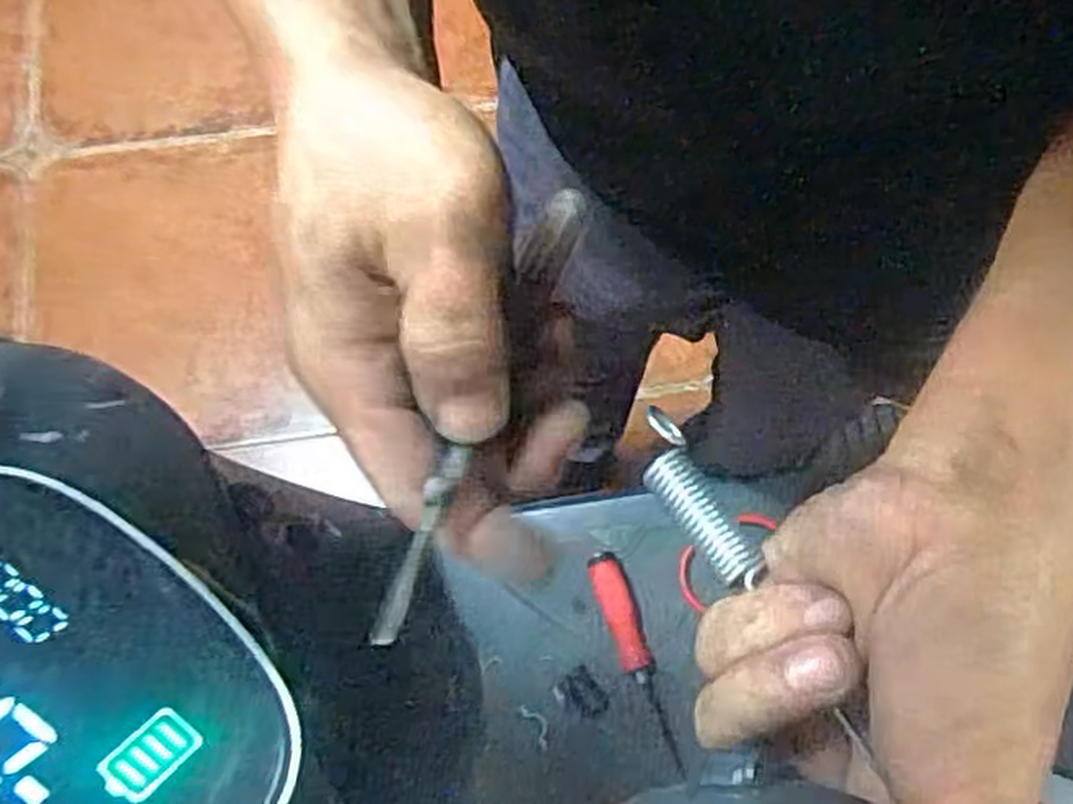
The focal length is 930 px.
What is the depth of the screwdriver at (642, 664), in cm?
84.7
